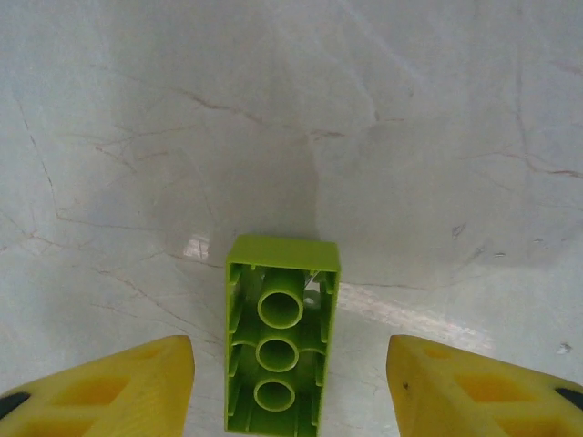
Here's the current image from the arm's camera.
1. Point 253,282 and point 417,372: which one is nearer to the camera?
point 417,372
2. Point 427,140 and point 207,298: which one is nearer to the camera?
point 427,140
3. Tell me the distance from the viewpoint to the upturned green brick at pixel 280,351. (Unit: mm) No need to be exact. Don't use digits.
one hundred fifteen millimetres
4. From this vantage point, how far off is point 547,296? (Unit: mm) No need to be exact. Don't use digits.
one hundred eighteen millimetres
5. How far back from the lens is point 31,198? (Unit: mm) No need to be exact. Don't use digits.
one hundred twenty-two millimetres
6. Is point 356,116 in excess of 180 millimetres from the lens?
no
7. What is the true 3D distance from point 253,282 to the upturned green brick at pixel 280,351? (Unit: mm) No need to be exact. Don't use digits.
twenty-four millimetres
